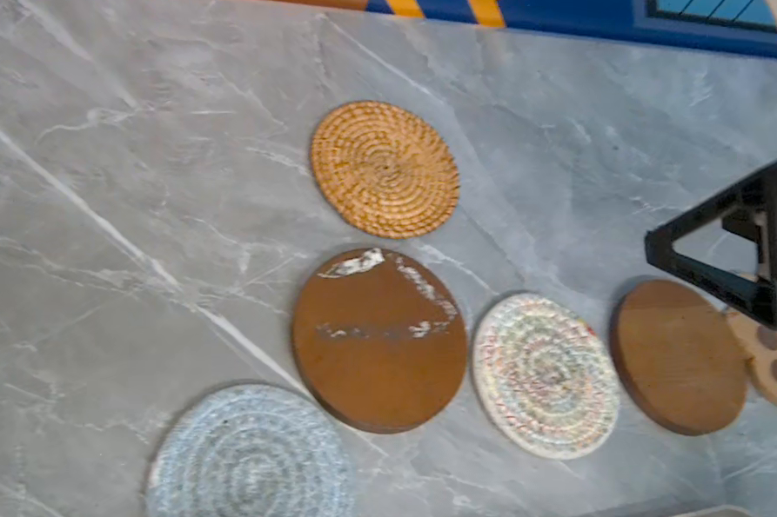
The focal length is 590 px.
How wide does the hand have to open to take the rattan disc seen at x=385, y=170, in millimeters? 105 mm.
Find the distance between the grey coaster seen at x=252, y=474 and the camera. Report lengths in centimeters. 30.4 cm.
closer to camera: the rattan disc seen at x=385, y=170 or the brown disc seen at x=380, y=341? The brown disc.
